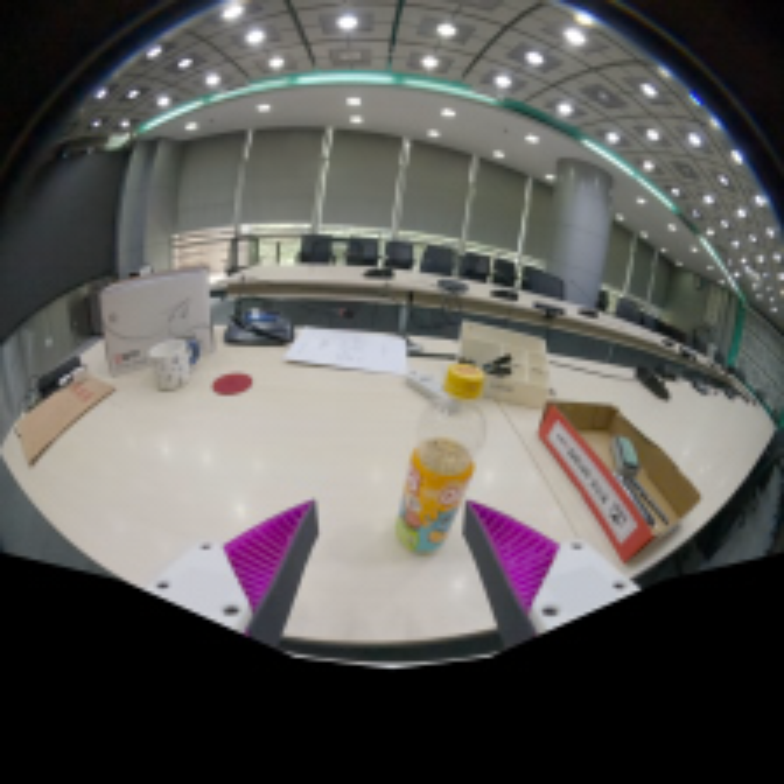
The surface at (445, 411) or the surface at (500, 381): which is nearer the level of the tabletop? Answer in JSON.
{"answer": "surface at (500, 381)"}
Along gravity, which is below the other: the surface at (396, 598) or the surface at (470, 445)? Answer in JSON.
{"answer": "surface at (396, 598)"}
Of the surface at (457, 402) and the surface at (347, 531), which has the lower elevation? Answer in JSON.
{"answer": "surface at (347, 531)"}
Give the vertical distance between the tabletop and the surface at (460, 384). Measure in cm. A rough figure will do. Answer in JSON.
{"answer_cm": 21}
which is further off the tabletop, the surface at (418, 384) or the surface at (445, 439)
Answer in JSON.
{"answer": "surface at (445, 439)"}
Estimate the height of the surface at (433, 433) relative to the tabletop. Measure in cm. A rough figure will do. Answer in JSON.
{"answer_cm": 16}
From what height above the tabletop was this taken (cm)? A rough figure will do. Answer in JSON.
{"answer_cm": 30}
